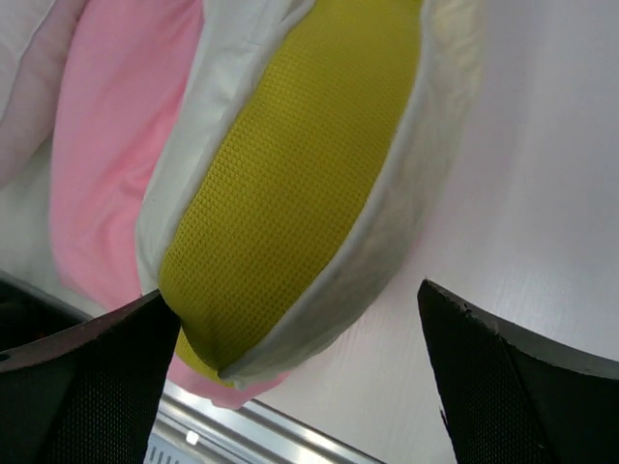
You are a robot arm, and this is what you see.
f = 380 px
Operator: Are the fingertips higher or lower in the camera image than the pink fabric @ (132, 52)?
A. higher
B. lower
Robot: B
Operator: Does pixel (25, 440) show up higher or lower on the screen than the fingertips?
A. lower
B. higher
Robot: A
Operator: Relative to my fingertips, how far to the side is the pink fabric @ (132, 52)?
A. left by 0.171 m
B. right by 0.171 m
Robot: A
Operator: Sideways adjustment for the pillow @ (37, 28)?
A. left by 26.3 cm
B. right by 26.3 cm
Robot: A
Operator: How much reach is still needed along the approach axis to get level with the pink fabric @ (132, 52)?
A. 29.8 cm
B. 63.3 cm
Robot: A
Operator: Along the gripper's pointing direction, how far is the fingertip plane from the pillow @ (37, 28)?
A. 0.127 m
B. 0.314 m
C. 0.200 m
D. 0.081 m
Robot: B
